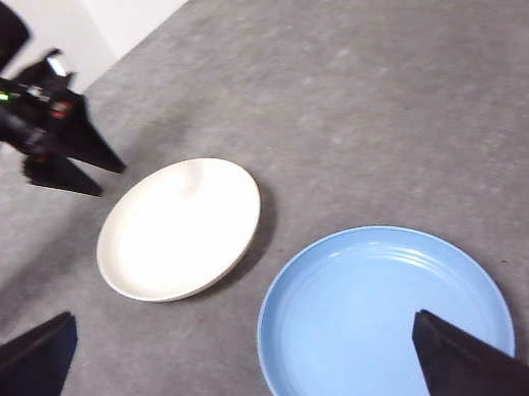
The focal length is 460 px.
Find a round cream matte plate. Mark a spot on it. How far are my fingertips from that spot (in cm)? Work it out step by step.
Where the fingertips would meet: at (248, 325), depth ≈ 12.3 cm
Round cream matte plate: at (181, 227), depth ≈ 54.5 cm
Ahead = object depth - fingertip depth = 54.5 - 12.3 = 42.2 cm
Right of the fingertips ≈ -7.7 cm
Down from the fingertips ≈ -1.5 cm
Distance = sqrt(ahead^2 + right^2 + down^2) = sqrt(42.2^2 + (-7.7)^2 + (-1.5)^2) = 42.9 cm
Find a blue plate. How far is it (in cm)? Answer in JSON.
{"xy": [341, 370], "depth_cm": 37.9}
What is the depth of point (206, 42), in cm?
80.8
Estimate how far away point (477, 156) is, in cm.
47.5
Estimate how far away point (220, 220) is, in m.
0.52
